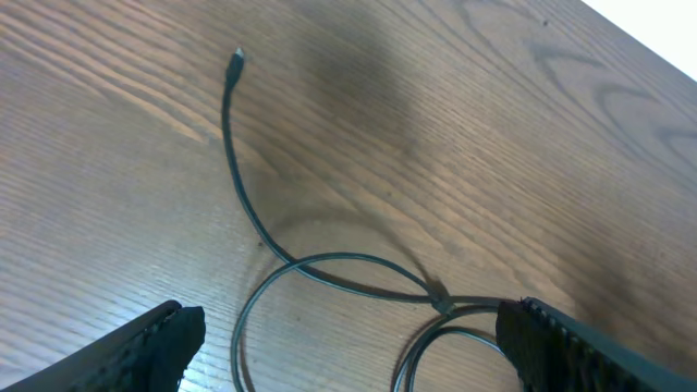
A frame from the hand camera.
> For the point at (364, 344) and the point at (74, 240), whose distance to the camera is larger?
1: the point at (364, 344)
2: the point at (74, 240)
1
> For the point at (31, 283) and the point at (412, 66), whose distance to the camera is larger?
1: the point at (412, 66)
2: the point at (31, 283)
1
> Say the depth of the point at (290, 154).
1: 29 cm
2: 16 cm
1
> Determine whether the point at (126, 25) is positioned at a distance of less than 20 cm from the camera.
1: No
2: Yes
1
